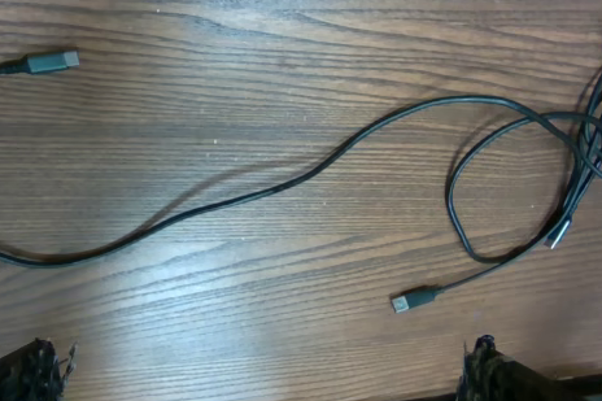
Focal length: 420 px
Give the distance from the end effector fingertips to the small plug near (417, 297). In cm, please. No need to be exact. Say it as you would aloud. Thirty-two centimetres.
